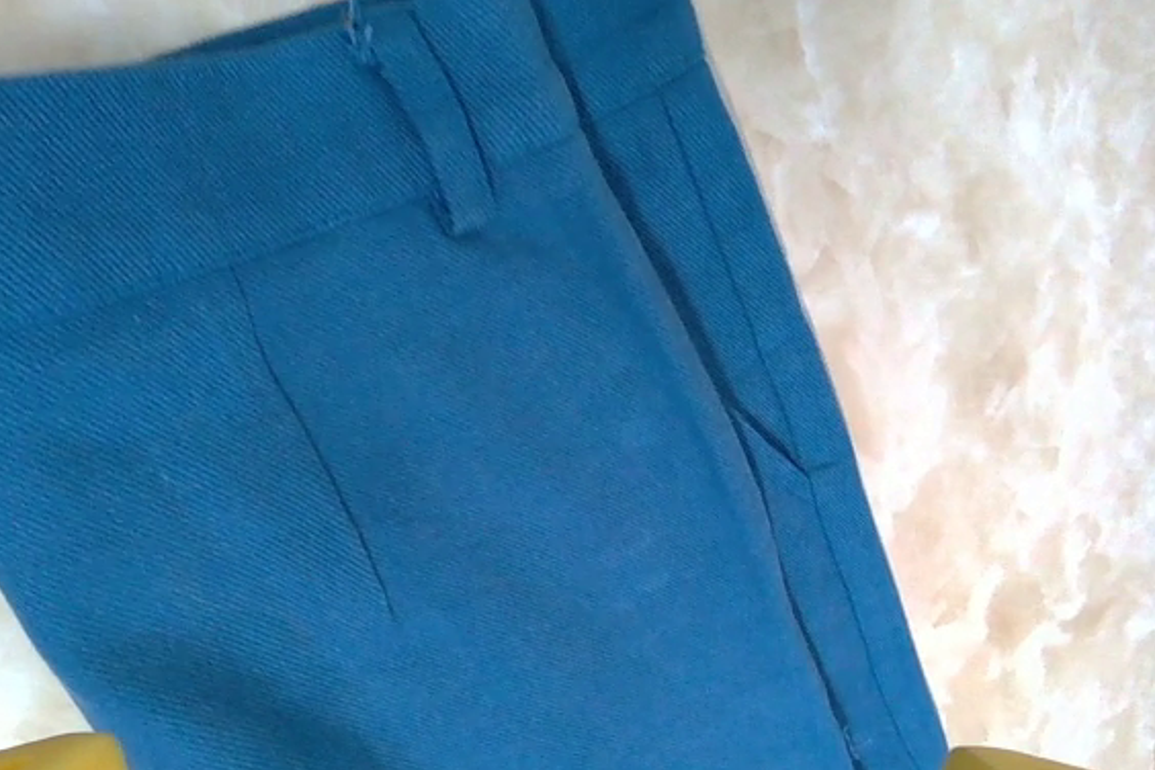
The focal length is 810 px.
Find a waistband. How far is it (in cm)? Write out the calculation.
Pixel: (152, 170)
Endpoints: (192, 50), (235, 259)
Span in the image = √((235 − 192)² + (259 − 50)²) = 213 px
Actual span ≈ 4.4 cm
Depth = focal length × actual span / span in the image = 810 × 4.4 / 213 = 16.7 cm
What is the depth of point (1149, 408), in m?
0.353
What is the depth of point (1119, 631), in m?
0.384
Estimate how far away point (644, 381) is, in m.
0.232
